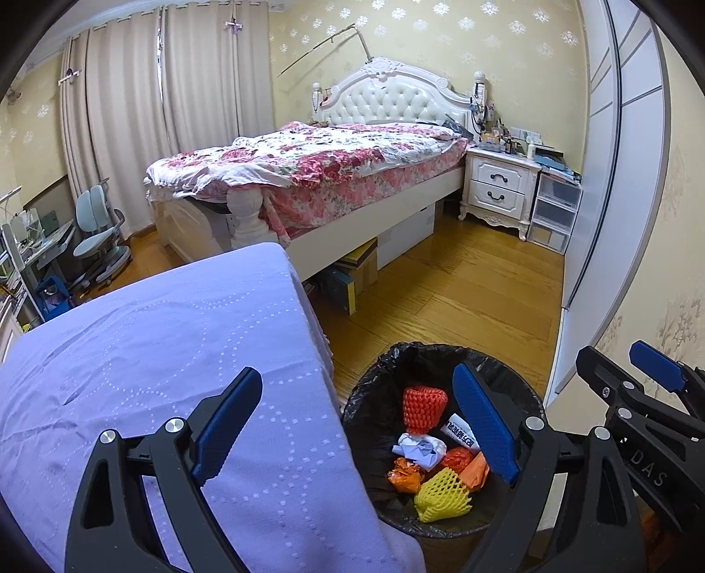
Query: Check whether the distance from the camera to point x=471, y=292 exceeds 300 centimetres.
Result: No.
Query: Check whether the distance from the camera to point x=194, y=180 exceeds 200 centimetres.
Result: No.
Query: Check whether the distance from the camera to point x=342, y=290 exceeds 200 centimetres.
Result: No.
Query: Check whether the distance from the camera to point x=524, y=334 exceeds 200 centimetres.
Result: No.
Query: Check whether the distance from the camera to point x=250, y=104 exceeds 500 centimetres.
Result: No.
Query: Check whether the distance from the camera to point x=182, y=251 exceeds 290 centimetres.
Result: No.
